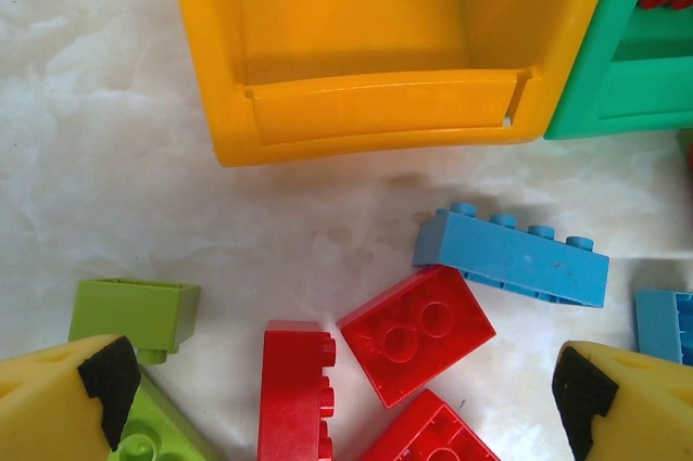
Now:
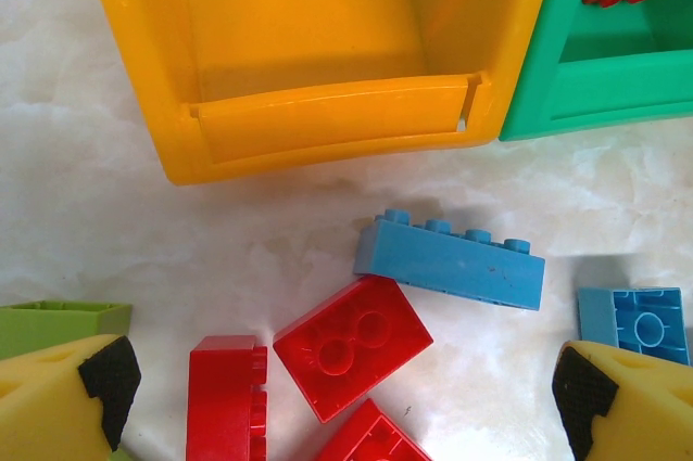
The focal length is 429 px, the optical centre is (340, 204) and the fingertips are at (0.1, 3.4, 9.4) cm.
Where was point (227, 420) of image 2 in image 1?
[299, 400]
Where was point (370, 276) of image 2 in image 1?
[436, 266]
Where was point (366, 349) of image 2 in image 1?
[429, 339]
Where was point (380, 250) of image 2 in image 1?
[448, 240]
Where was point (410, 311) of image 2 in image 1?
[473, 303]
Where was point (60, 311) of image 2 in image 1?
[143, 286]
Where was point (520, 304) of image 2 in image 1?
[584, 301]
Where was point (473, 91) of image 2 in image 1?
[522, 86]
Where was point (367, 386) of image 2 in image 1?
[431, 374]
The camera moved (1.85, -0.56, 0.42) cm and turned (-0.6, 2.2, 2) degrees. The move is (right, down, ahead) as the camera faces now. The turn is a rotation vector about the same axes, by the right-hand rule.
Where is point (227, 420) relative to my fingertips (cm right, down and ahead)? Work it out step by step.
Match in image 1: (299, 400)
Lens distortion: small
Corrected for the turn = (299, 400) rotated by (0.6, -2.2, -2) degrees = (289, 397)
Parallax in x = 289 - 227 = 62 px
Pixels from centre = 289 - 340 = -51 px
Depth = (focal length * move right - pixels from centre * move ahead) / parallax = (429 * 1.85 - (-51) * 0.42) / 62 = (793.65 - (-21.42)) / 62 = 815.07 / 62 = 13.1 cm
Right of the camera = (x - centre x) * depth / focal length = (227 - 340) * 13.1 / 429 = -3.5 cm
Down from the camera = (y - centre y) * depth / focal length = (420 - 204) * 13.1 / 429 = 6.6 cm
From the fingertips = (right, down, depth) - fingertips = (-3.5, 6.6, 13.1) - (0.1, 3.4, 9.4) = (-3.6, 3.2, 3.7) cm
Would closing now pinch that exact spot? no
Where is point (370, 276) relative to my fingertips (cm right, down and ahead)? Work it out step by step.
Match in image 1: (436, 266)
Lens distortion: small
Corrected for the turn = (436, 266) rotated by (0.6, -2.2, -2) degrees = (421, 258)
Parallax in x = 421 - 370 = 51 px
Pixels from centre = 421 - 340 = 81 px
Depth = (focal length * move right - pixels from centre * move ahead) / parallax = (429 * 1.85 - 81 * 0.42) / 51 = (793.65 - 34.02) / 51 = 759.63 / 51 = 14.9 cm
Right of the camera = (x - centre x) * depth / focal length = (370 - 340) * 14.9 / 429 = 1.0 cm
Down from the camera = (y - centre y) * depth / focal length = (276 - 204) * 14.9 / 429 = 2.5 cm
From the fingertips = (right, down, depth) - fingertips = (1.0, 2.5, 14.9) - (0.1, 3.4, 9.4) = (0.9, -0.9, 5.5) cm
Would closing now pinch that exact spot? no
